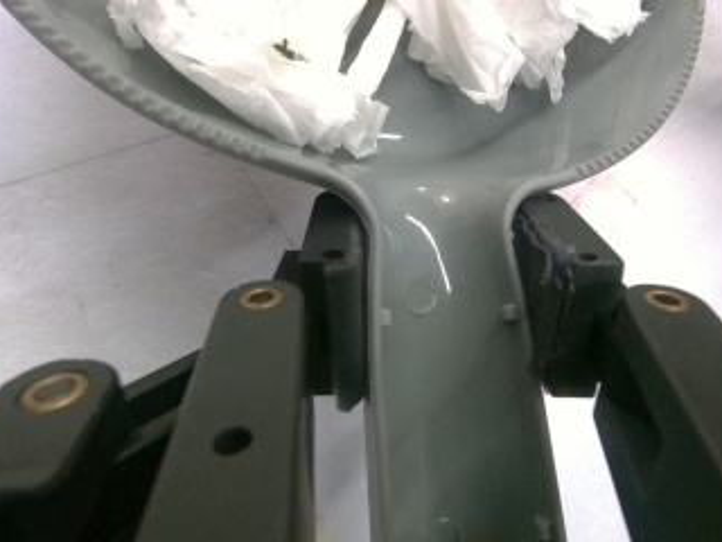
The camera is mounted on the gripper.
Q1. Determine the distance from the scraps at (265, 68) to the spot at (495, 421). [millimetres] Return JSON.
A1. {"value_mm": 81}

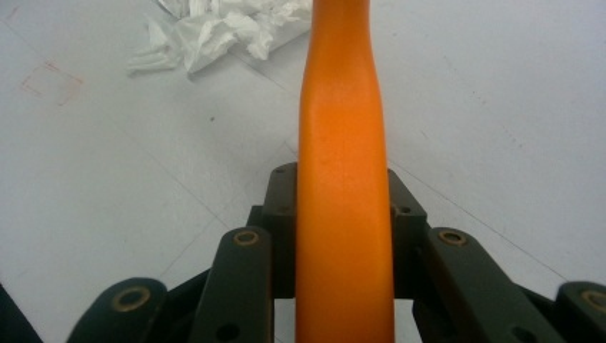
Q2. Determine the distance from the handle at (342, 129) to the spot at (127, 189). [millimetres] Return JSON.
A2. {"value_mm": 164}

